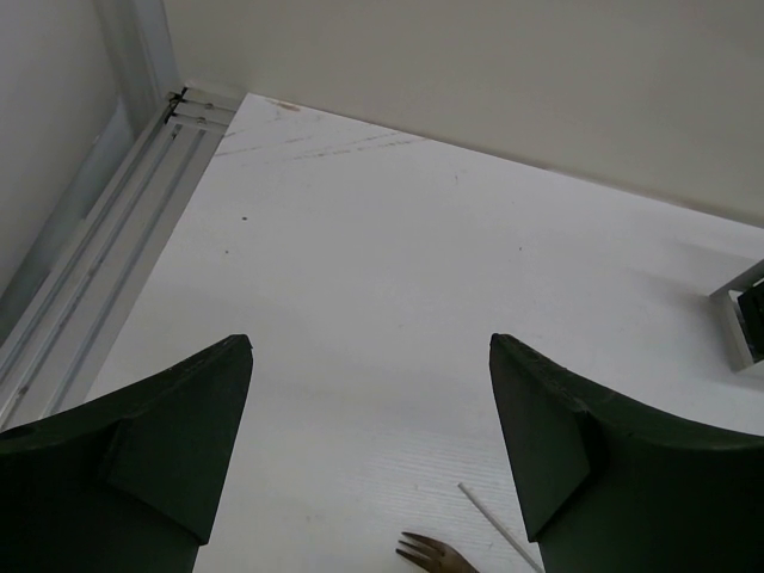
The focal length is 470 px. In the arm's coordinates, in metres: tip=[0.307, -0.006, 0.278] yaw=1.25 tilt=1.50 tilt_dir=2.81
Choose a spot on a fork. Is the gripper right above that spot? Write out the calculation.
Fork: at (433, 555)
Spot straight below the gripper: (310, 507)
Offset right in the picture: about 0.098 m
Offset up in the picture: about -0.032 m
Picture right, in the arm's axes = (cos(yaw), sin(yaw)) = (cos(1.25), sin(1.25)) = (0.315, 0.949)
Picture up, in the arm's axes = (-sin(yaw), cos(yaw)) = (-0.949, 0.315)
Move = offset right * picture right + offset up * picture up = 0.098 * (0.315, 0.949) + (-0.032) * (-0.949, 0.315) = (0.061, 0.083) m
Goal = tip + move = (0.307, -0.006) + (0.061, 0.083) = (0.368, 0.077) m
Distance to move = sqrt(0.061^2 + 0.083^2) = 0.103 m
Lined up (within 0.02 m)? 0.103 >= 0.02, so no
